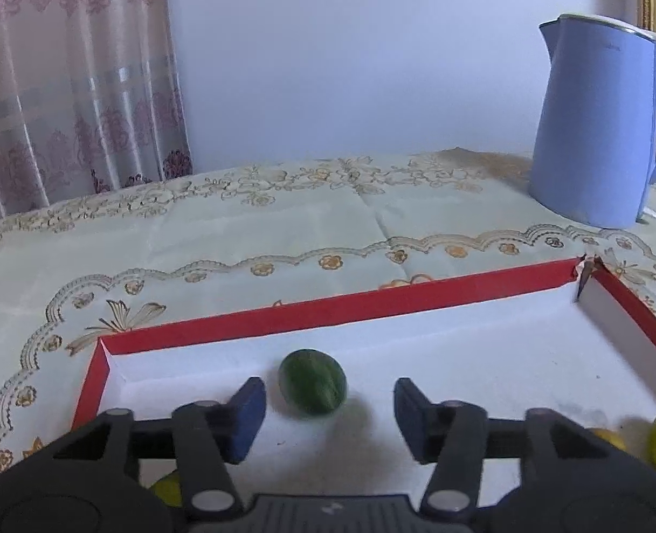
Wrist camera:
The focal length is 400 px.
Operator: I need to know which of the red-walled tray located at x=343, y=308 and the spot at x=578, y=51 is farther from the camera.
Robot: The spot at x=578, y=51 is farther.
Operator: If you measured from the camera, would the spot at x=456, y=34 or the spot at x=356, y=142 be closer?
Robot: Should be the spot at x=456, y=34.
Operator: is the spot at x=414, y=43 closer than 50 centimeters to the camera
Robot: No.
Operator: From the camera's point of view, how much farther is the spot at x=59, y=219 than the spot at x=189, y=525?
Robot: Estimated 36.2 centimeters.
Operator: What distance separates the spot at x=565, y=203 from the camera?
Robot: Estimated at 37.9 centimeters.
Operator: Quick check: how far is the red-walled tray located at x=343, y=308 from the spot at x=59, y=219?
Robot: roughly 40.3 centimeters
